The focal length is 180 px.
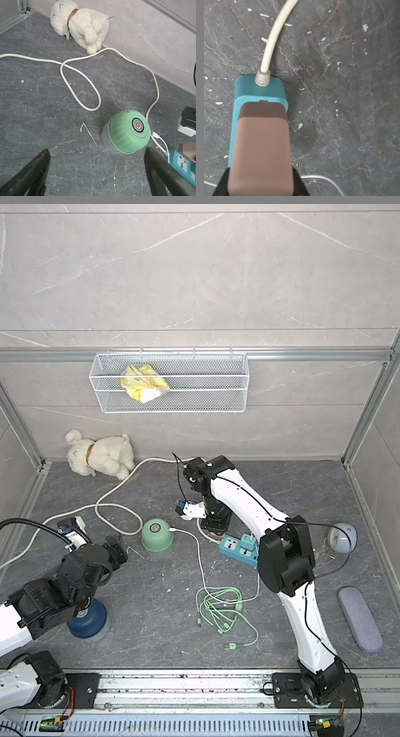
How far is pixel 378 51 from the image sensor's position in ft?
0.630

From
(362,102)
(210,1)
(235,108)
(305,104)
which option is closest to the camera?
(210,1)

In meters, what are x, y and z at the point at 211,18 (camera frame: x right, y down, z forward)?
(-0.073, -0.060, 0.126)

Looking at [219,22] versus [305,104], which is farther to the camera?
[305,104]

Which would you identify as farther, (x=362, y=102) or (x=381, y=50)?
(x=362, y=102)

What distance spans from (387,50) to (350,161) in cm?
17.1

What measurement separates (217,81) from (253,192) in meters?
0.116

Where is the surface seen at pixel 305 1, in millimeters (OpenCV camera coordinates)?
(3, -73, 141)

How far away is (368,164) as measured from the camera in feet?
1.050

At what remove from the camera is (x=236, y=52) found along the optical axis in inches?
5.86

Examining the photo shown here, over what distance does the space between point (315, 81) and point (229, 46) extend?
0.094 m

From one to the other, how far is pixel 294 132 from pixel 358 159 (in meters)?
0.125

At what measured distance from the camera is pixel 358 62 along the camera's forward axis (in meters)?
0.193

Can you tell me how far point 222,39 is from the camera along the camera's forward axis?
0.138 metres

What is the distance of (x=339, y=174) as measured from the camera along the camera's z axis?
1.051 ft

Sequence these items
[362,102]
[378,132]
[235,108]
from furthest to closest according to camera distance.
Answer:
[378,132] > [362,102] > [235,108]

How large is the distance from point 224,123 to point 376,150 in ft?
0.742

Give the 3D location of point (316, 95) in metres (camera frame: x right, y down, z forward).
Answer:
(0.014, -0.003, 0.206)

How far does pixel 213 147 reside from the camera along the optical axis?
213 mm

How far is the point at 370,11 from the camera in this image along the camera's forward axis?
163mm

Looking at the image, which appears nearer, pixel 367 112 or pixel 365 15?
pixel 365 15

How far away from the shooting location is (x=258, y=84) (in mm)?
158

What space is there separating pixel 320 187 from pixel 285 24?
271 mm
